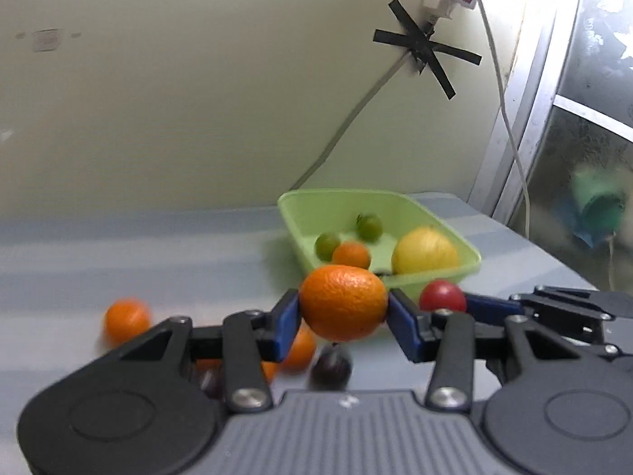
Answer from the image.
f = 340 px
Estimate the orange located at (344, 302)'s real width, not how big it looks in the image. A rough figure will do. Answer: ~0.04 m.
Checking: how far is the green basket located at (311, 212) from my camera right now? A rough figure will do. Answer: ~0.39 m.
